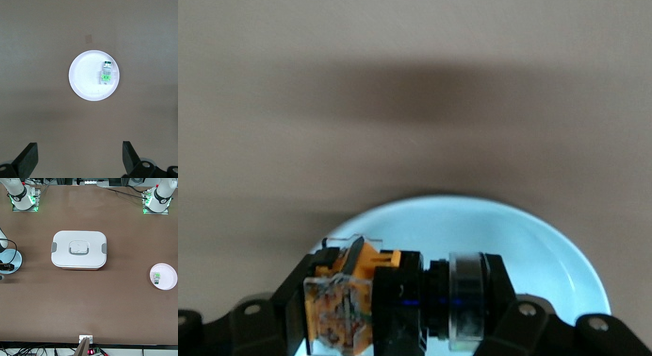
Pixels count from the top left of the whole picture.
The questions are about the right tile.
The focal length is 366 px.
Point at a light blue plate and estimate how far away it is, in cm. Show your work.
Location: (541, 250)
Edges: (381, 206), (603, 288)
Apparent size = √((603 − 381)² + (288 − 206)²) = 237 px
Physical size ≈ 13.3 cm
Depth = focal length × physical size ÷ apparent size = 366 × 13.3 ÷ 237 = 20.5 cm
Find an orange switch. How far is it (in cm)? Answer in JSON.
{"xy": [347, 316], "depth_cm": 12.7}
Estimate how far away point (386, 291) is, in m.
0.125
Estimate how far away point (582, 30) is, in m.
0.182
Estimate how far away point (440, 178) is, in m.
0.202
